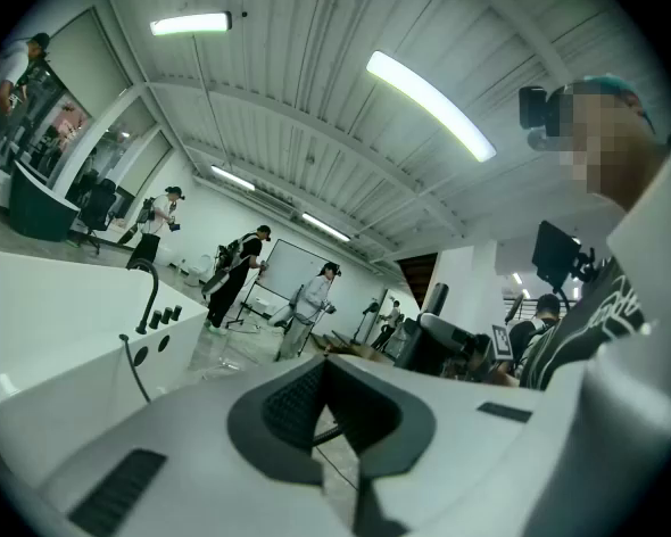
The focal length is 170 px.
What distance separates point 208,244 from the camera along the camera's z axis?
367.7 cm

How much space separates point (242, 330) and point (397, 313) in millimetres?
3372

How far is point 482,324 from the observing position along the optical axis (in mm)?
1451

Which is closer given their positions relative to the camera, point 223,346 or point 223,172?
point 223,346

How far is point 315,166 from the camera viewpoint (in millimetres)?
2392

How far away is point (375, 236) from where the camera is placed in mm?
3496

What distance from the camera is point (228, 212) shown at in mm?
3889

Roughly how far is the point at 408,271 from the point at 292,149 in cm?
339.4

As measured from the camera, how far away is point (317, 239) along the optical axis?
4.386 meters

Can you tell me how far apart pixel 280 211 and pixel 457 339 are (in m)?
4.197

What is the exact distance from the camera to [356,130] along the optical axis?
61.83 inches

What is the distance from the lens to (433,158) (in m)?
1.499

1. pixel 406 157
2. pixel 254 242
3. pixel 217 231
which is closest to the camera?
pixel 406 157

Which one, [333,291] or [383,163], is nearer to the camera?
[383,163]

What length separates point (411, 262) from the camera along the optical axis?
3668mm

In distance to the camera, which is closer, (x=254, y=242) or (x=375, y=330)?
(x=254, y=242)

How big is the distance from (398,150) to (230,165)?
3.070m

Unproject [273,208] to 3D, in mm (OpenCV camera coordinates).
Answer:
(-1486, -1452, 3858)

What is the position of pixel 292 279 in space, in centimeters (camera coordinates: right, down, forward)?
(-67.8, 17.2, 266.3)

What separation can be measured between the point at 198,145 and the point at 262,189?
1.745 meters

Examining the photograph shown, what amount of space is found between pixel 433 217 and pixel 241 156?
3.593 m

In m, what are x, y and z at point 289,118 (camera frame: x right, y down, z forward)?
(-0.486, -1.656, 1.495)

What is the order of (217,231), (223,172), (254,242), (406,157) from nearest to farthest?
1. (406,157)
2. (254,242)
3. (223,172)
4. (217,231)
